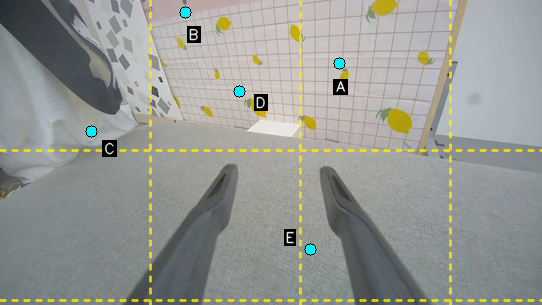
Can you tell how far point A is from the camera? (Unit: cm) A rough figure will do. 74
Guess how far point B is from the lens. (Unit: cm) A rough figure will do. 91
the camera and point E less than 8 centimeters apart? no
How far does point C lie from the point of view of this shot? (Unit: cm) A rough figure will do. 45
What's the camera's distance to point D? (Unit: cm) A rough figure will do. 101
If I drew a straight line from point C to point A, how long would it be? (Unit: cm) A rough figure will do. 75
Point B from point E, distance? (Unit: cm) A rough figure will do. 109
